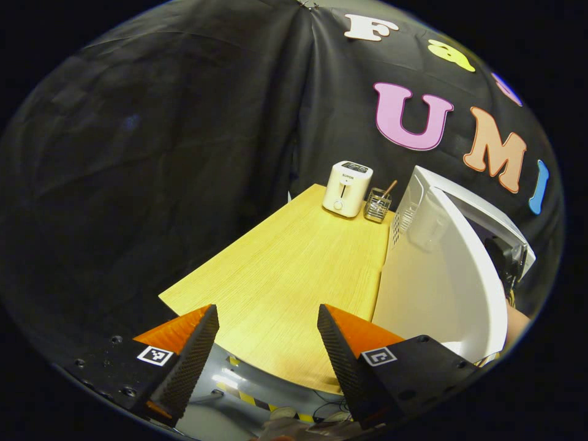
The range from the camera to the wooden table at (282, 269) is 14.4 inches.
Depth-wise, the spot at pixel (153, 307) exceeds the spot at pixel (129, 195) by 4.6 inches.
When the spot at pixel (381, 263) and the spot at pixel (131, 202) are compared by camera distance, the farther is the spot at pixel (381, 263).
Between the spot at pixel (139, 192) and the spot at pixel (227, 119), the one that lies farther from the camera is the spot at pixel (227, 119).
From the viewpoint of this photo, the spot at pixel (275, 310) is 11.0 inches away.
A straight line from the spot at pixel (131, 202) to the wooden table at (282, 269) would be 13.1 inches long.
